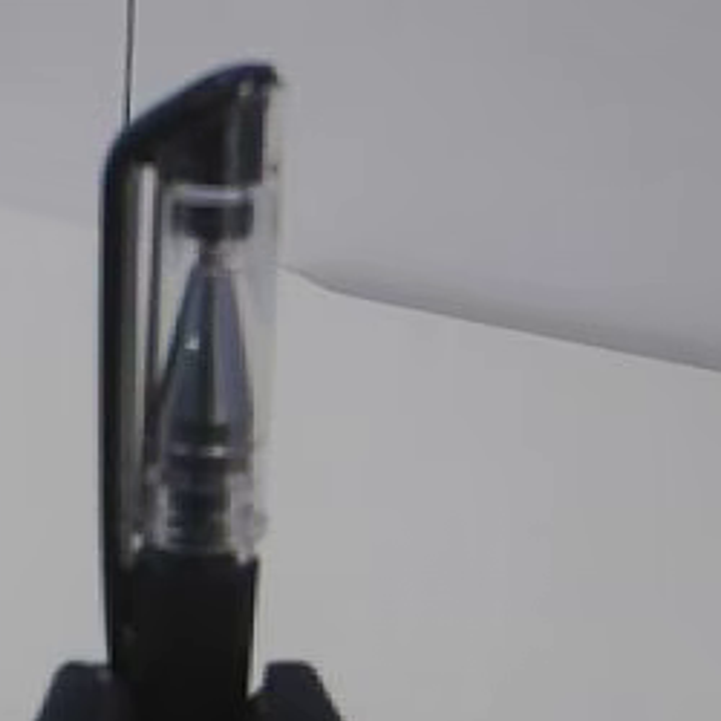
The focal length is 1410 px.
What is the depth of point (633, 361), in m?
0.79
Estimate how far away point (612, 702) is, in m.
0.50
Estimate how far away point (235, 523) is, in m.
0.11
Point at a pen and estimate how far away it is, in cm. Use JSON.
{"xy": [194, 171], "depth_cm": 10.5}
